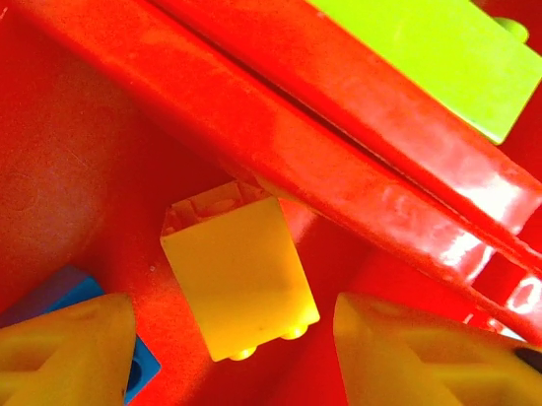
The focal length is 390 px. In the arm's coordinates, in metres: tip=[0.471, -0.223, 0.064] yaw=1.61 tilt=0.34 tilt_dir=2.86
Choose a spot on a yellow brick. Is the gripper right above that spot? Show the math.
Yellow brick: pixel (237, 283)
Going straight down, the gripper lands at: (230, 299)
Gap right in the picture: about 0.002 m
Gap up in the picture: about 0.004 m
Picture right, in the arm's axes = (cos(yaw), sin(yaw)) = (cos(1.61), sin(1.61)) = (-0.039, 0.999)
Picture up, in the arm's axes = (-sin(yaw), cos(yaw)) = (-0.999, -0.039)
Move = gap right * picture right + gap up * picture up = 0.002 * (-0.039, 0.999) + 0.004 * (-0.999, -0.039) = (-0.004, 0.002) m
Target = tip + move = (0.471, -0.223) + (-0.004, 0.002) = (0.467, -0.221) m
Length of the move = sqrt((-0.004)^2 + 0.002^2) = 0.004 m
Lined up (within 0.02 m)? 0.004 < 0.02, so yes
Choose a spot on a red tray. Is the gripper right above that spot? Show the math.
Red tray: pixel (237, 120)
Going straight down, the gripper lands at: (230, 299)
Gap right in the picture: about -0.002 m
Gap up in the picture: about 0.045 m
Picture right, in the arm's axes = (cos(yaw), sin(yaw)) = (cos(1.61), sin(1.61)) = (-0.039, 0.999)
Picture up, in the arm's axes = (-sin(yaw), cos(yaw)) = (-0.999, -0.039)
Move = gap right * picture right + gap up * picture up = -0.002 * (-0.039, 0.999) + 0.045 * (-0.999, -0.039) = (-0.045, -0.004) m
Target = tip + move = (0.471, -0.223) + (-0.045, -0.004) = (0.426, -0.227) m
Length of the move = sqrt((-0.045)^2 + (-0.004)^2) = 0.045 m
Lined up (within 0.02 m)? 0.045 >= 0.02, so no
